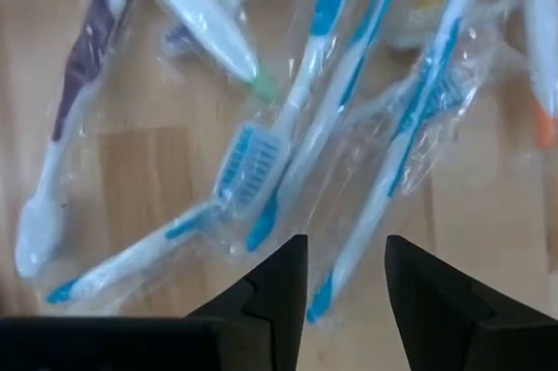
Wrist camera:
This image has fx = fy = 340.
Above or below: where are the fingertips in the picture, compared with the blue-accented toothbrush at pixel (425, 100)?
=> below
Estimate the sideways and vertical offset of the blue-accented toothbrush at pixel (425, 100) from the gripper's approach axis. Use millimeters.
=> right 28 millimetres; up 43 millimetres
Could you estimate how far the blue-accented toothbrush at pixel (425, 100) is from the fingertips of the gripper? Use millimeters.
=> 58 millimetres
